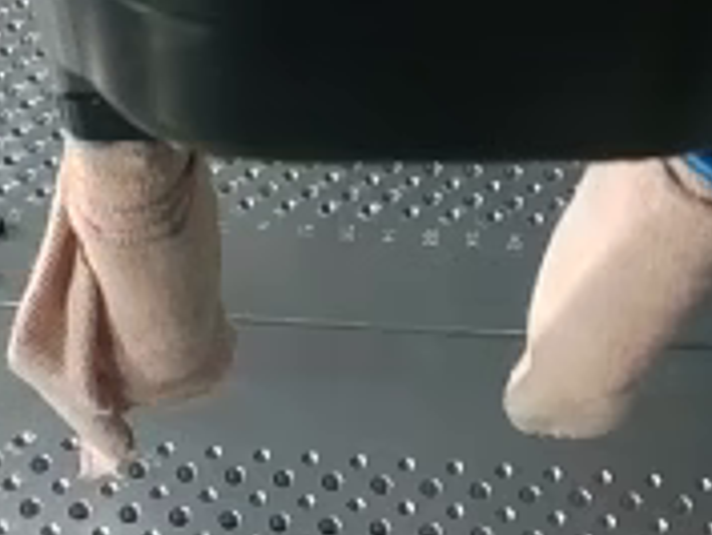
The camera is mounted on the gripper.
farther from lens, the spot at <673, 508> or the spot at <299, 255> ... spot at <299, 255>
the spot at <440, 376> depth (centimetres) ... 53
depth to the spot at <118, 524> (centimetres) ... 48
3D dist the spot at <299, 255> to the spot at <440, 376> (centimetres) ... 9
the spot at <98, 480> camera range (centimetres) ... 49
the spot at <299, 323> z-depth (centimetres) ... 55
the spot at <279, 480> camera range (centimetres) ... 49
